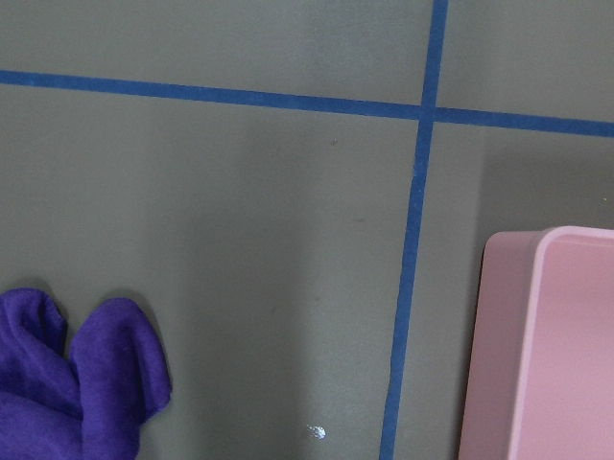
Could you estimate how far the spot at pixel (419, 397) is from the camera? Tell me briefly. The spot at pixel (419, 397) sits about 31.9 centimetres away.
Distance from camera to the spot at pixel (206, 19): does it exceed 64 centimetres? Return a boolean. false
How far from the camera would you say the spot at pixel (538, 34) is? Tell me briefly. The spot at pixel (538, 34) sits about 29.8 centimetres away.
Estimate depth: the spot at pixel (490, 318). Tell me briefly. Maybe 27.3 centimetres.
